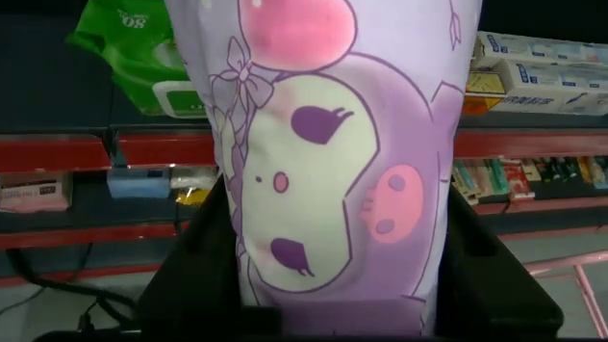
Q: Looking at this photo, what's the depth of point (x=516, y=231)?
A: about 116.4 cm
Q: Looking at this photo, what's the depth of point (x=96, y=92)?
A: about 30.6 cm
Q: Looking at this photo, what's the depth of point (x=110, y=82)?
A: about 31.2 cm
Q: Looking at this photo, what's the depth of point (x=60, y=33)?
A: about 31.9 cm
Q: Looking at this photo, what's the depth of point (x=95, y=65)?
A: about 31.6 cm
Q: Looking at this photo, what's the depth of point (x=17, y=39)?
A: about 30.8 cm
